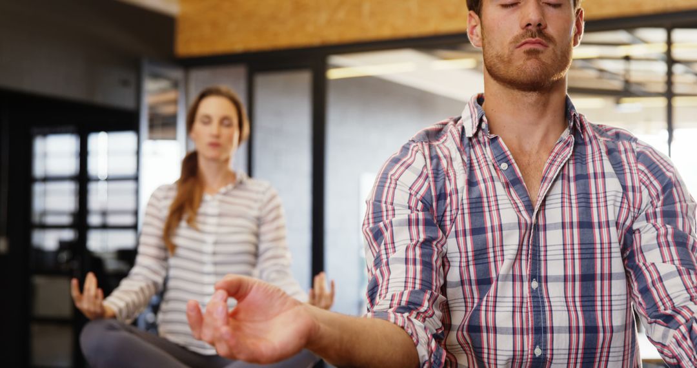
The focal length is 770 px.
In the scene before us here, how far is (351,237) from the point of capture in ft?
17.0

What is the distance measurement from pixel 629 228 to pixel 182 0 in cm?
496

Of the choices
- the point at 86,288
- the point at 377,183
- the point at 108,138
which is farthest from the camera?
the point at 108,138

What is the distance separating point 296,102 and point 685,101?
2467 mm

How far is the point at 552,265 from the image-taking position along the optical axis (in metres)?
1.29

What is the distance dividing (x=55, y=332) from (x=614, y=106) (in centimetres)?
408

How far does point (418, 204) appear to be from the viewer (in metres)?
1.29

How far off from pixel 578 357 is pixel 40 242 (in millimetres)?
5064

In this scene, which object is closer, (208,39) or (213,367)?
(213,367)

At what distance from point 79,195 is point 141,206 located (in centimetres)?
50

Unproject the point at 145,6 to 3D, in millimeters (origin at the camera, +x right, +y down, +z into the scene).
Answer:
(-1434, -1252, 5406)

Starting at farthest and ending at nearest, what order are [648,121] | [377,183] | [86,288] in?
[648,121] > [86,288] > [377,183]

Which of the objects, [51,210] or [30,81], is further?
[51,210]

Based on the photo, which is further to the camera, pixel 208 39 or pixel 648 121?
pixel 208 39

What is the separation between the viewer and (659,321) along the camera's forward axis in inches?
50.0

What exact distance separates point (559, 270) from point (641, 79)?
334 cm

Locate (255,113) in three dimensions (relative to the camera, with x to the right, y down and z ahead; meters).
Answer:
(-0.66, -0.50, 5.40)

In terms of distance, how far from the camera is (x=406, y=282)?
120cm

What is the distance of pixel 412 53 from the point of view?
197 inches

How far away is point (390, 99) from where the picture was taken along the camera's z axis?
525cm

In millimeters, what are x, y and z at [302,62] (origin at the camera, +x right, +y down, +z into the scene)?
(-318, -838, 5273)

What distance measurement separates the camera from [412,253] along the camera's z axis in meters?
1.22

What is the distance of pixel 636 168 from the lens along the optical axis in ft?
4.43
